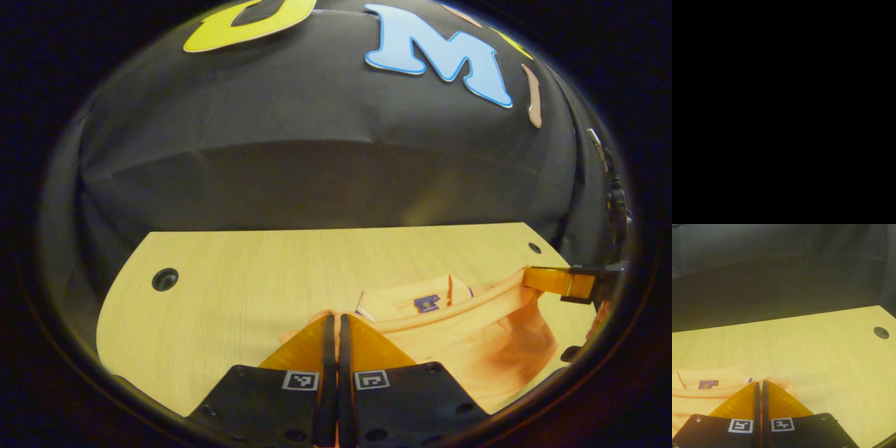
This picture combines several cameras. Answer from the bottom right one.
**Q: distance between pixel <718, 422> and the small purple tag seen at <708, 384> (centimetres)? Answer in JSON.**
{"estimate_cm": 18.3}

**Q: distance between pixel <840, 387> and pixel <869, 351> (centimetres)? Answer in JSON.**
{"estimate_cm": 13.6}

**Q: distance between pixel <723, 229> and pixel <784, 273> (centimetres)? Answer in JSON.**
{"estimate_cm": 19.3}

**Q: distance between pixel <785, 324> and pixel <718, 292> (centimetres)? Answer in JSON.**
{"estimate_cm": 19.8}

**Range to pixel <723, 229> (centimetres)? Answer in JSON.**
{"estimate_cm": 18.6}

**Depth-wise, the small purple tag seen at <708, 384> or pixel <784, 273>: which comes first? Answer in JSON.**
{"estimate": "small purple tag seen at <708, 384>"}

